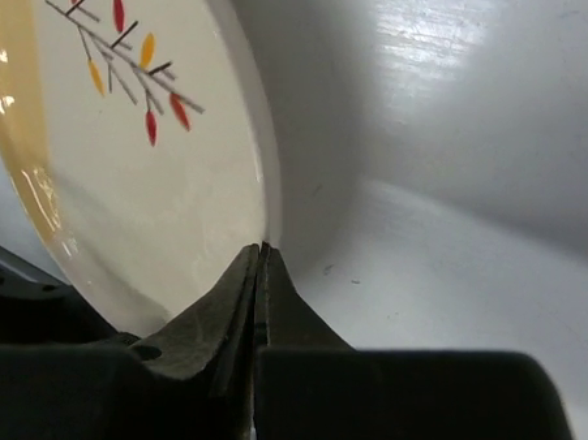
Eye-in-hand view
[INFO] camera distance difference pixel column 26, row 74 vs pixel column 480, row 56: 109 millimetres
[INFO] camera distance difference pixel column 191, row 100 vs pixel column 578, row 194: 43 millimetres
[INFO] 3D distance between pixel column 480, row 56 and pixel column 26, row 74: 211 millimetres
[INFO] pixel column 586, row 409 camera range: 173 millimetres
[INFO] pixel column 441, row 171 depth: 156 millimetres
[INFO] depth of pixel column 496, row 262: 162 millimetres
